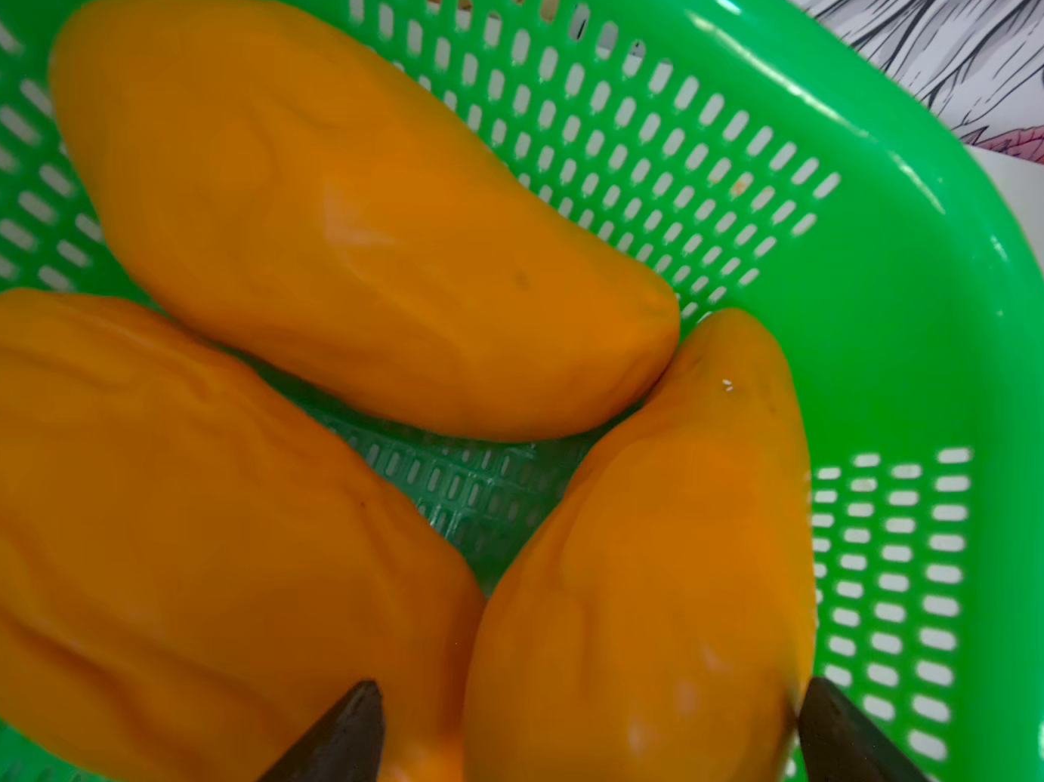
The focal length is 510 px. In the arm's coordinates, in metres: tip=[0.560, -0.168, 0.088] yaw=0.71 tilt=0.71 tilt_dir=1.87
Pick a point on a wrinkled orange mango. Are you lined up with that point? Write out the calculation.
Wrinkled orange mango: at (313, 216)
Spot straight below the gripper: (598, 710)
Gap right in the picture ≈ -0.057 m
Gap up in the picture ≈ 0.091 m
Picture right, in the arm's axes = (cos(yaw), sin(yaw)) = (cos(0.71), sin(0.71)) = (0.758, 0.652)
Picture up, in the arm's axes = (-sin(yaw), cos(yaw)) = (-0.652, 0.758)
Move = gap right · picture right + gap up · picture up = -0.057 · (0.758, 0.652) + 0.091 · (-0.652, 0.758) = (-0.103, 0.032) m
Target = tip + move = (0.560, -0.168) + (-0.103, 0.032) = (0.457, -0.136) m
Distance to move = √((-0.103)² + 0.032²) = 0.108 m
Lined up (within 0.02 m)? 0.108 ≥ 0.02, so no
